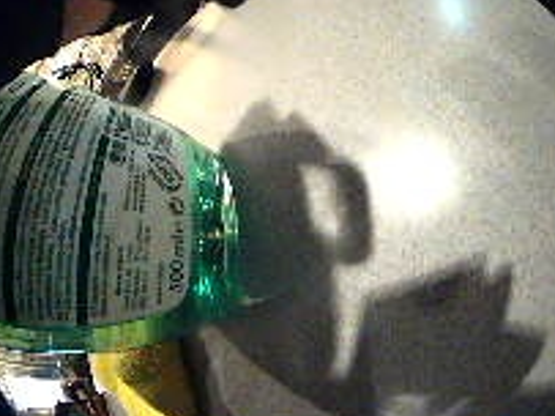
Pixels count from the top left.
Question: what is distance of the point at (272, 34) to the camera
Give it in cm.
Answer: About 9.8 centimeters

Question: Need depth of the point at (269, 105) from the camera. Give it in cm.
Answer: About 9.0 centimeters

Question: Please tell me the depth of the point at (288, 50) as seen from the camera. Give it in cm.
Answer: About 8.8 centimeters

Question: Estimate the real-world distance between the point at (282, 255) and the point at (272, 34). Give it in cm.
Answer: About 12.3 centimeters

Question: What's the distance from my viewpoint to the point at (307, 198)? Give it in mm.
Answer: About 72 millimeters

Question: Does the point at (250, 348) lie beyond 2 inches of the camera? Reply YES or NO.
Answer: YES

